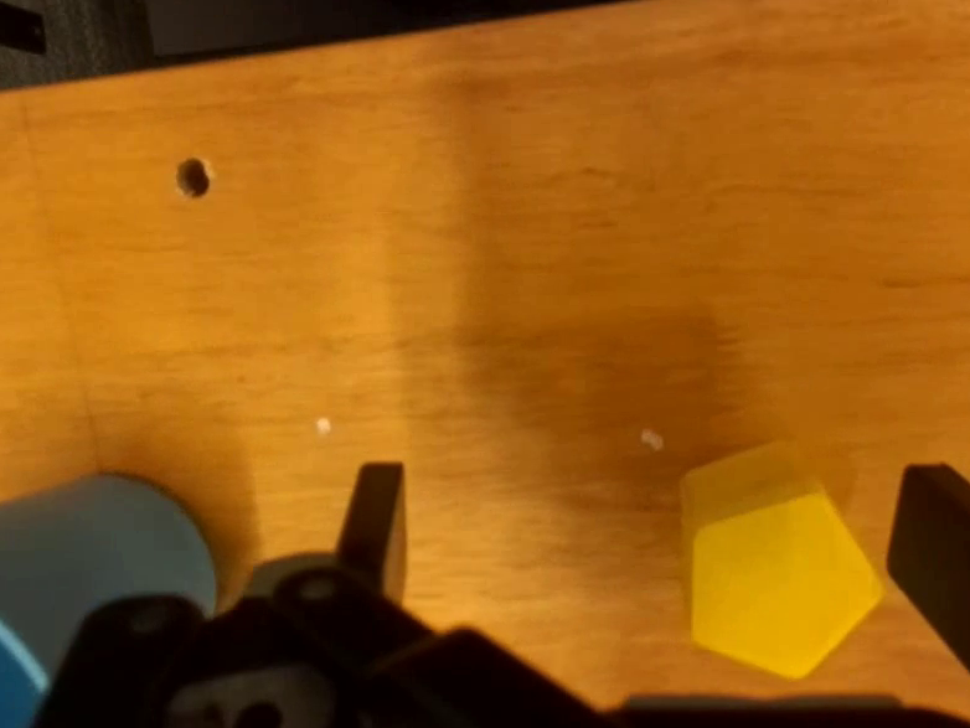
<question>width of the yellow block? No need to be exact. Tell me briefly.</question>
<answer>32 millimeters or so.</answer>
<question>depth from camera for the yellow block
No need to be exact. Tell me briefly.</question>
<answer>Around 166 millimeters.</answer>
<question>Taking depth into account, what's the distance between the yellow block at (783, 576) and the cup at (51, 556)? No need to be exact. Answer in a sentence.</question>
<answer>The distance is about 144 millimeters.</answer>
